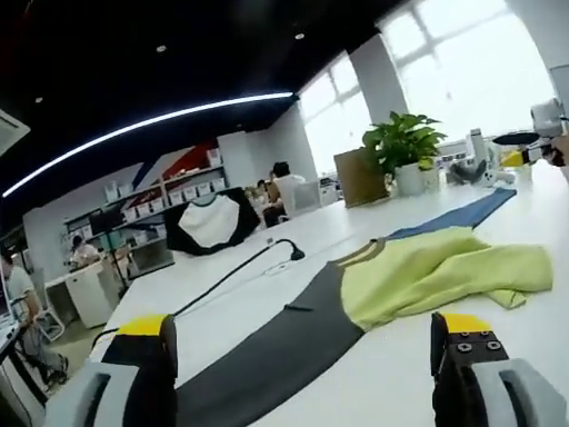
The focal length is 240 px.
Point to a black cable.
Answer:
(226,277)

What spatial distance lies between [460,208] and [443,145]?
214.3 centimetres

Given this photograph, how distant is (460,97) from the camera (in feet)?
5.446

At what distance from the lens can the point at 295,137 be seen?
15.816 feet

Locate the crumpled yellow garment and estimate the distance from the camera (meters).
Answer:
(442, 274), 0.229 meters

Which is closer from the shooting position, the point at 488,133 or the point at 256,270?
the point at 256,270

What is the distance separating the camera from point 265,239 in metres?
0.915

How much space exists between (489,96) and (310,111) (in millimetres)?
3205

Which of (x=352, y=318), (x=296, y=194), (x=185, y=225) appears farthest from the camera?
(x=296, y=194)

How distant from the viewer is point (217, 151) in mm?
5036

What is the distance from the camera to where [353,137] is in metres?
3.336

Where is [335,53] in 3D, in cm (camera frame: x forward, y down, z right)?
(292.1, -245.1, 71.7)

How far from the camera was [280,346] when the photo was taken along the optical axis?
247mm

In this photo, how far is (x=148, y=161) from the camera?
4.656 m

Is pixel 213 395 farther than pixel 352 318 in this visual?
No

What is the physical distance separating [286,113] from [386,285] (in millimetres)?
5148

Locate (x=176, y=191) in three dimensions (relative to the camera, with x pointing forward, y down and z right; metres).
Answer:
(4.678, -0.462, -2.358)

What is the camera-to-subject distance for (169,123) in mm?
4028

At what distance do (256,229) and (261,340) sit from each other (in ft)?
2.913
